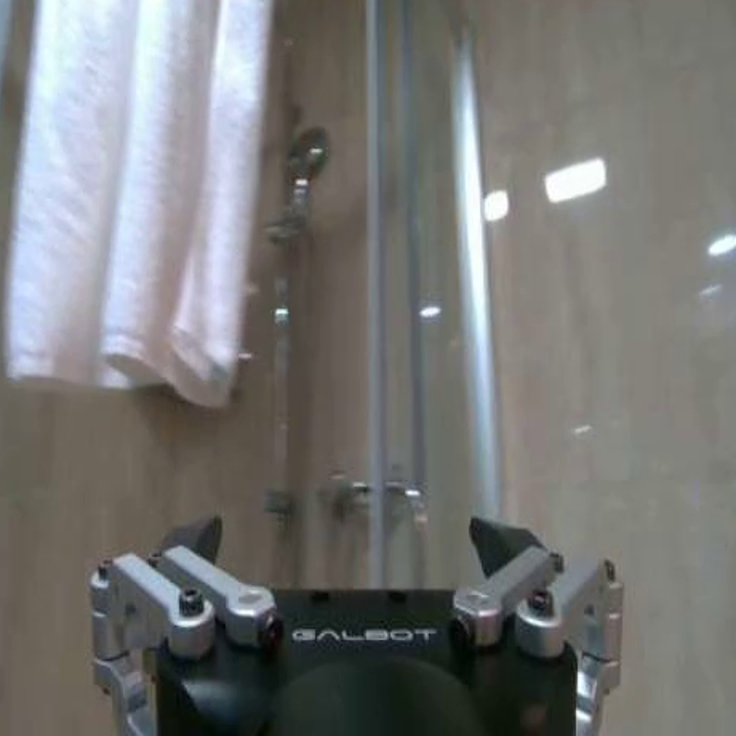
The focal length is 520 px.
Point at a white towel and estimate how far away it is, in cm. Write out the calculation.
Position in the image: (146, 96)
Edges: (22, 166), (256, 188)
Apparent size = √((256 - 22)² + (188 - 166)²) = 235 px
Physical size ≈ 21.3 cm
Depth = focal length · physical size / apparent size = 520 · 21.3 / 235 = 47.1 cm
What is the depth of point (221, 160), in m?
0.527
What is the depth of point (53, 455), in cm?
112.2
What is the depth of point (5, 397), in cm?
103.8
